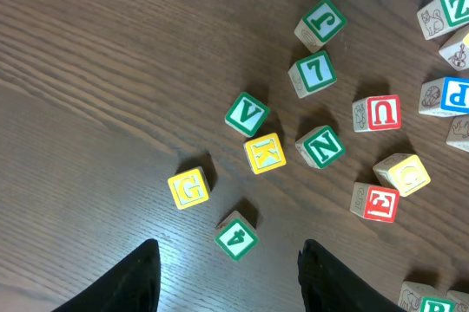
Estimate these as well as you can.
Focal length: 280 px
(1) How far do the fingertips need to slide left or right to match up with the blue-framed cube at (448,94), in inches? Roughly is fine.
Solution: Right: 8 in
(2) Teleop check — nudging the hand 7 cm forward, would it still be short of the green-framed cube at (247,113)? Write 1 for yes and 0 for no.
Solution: 1
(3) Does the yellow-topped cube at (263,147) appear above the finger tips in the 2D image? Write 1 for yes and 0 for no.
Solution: 1
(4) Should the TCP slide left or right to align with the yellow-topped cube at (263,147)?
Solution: Right
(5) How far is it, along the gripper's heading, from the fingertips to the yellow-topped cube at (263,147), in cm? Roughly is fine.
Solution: Approx. 16 cm
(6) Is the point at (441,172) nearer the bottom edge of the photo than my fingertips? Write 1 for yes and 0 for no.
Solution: 0
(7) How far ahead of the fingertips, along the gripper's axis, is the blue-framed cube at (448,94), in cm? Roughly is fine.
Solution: Approx. 18 cm
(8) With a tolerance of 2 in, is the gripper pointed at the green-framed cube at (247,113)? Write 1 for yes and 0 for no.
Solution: 1
